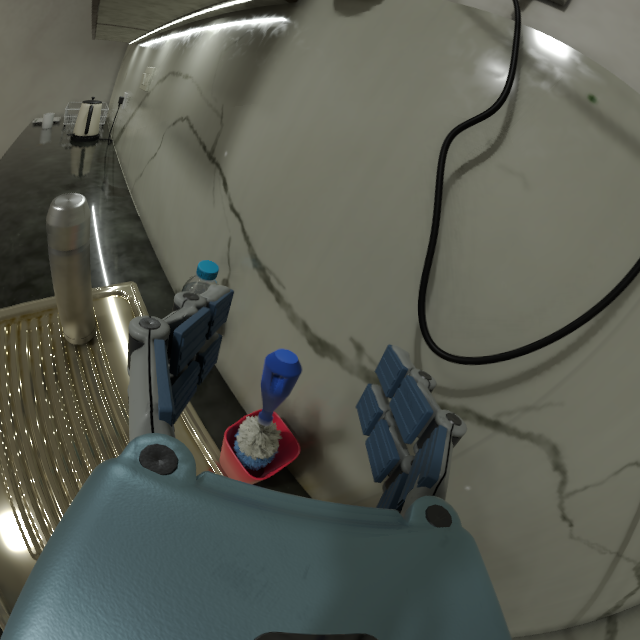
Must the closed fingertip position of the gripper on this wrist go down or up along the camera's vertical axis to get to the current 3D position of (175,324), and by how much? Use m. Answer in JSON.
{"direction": "up", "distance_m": 0.022}

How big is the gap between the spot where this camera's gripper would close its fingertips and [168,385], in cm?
8.9

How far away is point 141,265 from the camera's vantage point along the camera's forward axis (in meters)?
0.558

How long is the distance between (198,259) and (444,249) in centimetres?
40.4

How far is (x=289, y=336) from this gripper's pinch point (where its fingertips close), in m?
0.190

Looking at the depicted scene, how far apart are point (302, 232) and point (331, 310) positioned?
0.293 feet

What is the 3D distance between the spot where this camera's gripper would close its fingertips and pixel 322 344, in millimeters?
157

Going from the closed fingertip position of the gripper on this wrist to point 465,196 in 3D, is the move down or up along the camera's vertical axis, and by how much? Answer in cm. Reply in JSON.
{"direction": "up", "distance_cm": 11.7}

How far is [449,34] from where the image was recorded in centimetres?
13.2

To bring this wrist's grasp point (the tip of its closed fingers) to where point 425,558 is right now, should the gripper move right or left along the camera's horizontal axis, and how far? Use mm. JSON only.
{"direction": "right", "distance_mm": 32}

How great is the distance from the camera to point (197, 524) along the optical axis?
1.27 inches

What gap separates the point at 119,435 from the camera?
312 millimetres

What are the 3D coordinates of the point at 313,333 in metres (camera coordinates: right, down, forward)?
(-0.007, 0.015, 0.308)

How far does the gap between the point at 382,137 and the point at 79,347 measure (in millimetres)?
540

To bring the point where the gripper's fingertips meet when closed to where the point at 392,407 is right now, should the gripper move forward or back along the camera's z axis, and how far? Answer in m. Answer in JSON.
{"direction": "back", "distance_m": 0.021}

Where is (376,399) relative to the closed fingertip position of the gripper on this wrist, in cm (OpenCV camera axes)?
(4.3, 2.1, 0.4)

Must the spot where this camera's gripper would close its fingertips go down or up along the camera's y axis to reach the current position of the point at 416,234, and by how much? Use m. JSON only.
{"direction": "up", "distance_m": 0.094}

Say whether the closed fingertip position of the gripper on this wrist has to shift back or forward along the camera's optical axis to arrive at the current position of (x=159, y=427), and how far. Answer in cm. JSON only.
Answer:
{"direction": "back", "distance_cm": 9.2}

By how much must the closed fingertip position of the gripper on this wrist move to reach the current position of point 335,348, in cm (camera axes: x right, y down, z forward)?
(2.8, 0.6, 14.5)

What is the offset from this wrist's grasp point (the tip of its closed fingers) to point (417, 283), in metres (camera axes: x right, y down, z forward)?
(0.092, -0.054, 0.074)
